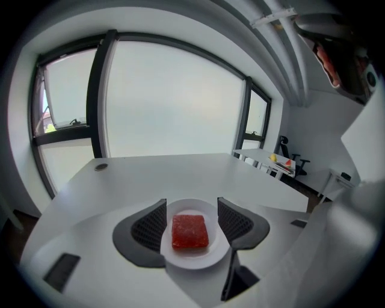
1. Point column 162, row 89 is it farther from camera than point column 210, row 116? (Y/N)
N
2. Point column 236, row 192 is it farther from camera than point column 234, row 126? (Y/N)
N
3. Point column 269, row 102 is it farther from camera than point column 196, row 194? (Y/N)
Y
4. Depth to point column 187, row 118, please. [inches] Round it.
approximately 34 inches
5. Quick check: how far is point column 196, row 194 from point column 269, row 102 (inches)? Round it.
approximately 86 inches
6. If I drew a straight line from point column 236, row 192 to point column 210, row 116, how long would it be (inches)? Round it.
approximately 35 inches
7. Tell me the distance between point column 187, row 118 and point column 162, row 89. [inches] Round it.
approximately 14 inches
